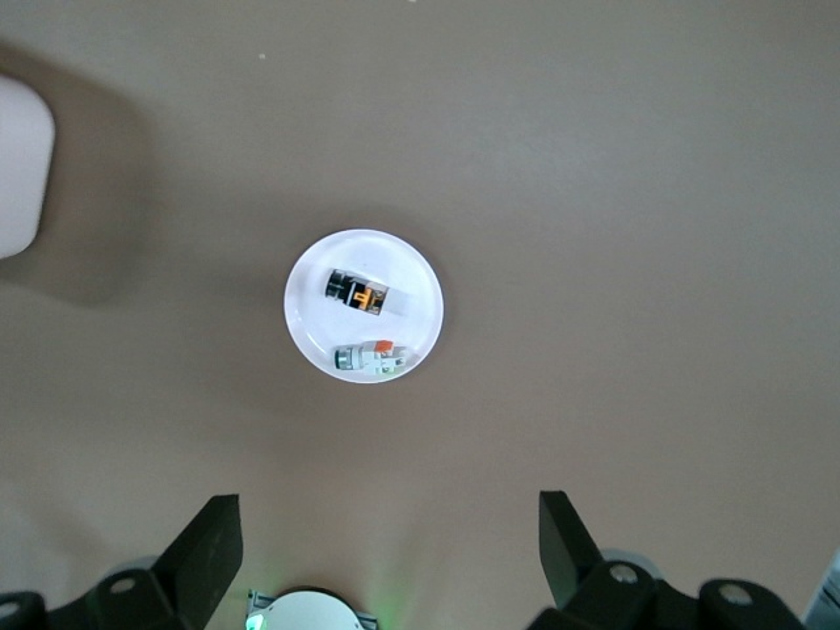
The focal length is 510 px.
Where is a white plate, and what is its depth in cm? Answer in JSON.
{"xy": [322, 324], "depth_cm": 61.2}
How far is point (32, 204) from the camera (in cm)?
55.6
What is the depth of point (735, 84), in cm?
52.8
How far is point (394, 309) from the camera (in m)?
0.603
